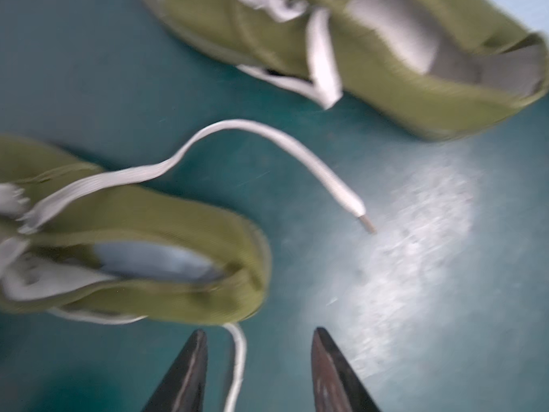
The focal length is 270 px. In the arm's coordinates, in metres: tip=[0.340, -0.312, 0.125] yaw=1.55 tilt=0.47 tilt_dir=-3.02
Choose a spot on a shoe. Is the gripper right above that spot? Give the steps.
Shoe: at (233, 13)
Spot straight below the gripper: (265, 290)
Gap right in the image ≈ -0.018 m
Gap up in the image ≈ 0.149 m
Image right, in the arm's axes = (cos(yaw), sin(yaw)) = (cos(1.55), sin(1.55)) = (0.021, 1.000)
Image up, in the arm's axes = (-sin(yaw), cos(yaw)) = (-1.000, 0.021)
Move = gap right × image right + gap up × image up = -0.018 × (0.021, 1.000) + 0.149 × (-1.000, 0.021) = (-0.149, -0.015) m
New position = tip + move = (0.340, -0.312) + (-0.149, -0.015) = (0.191, -0.327) m
Distance to move = √((-0.149)² + (-0.015)²) = 0.150 m
Lined up (within 0.02 m)? 0.150 ≥ 0.02, so no
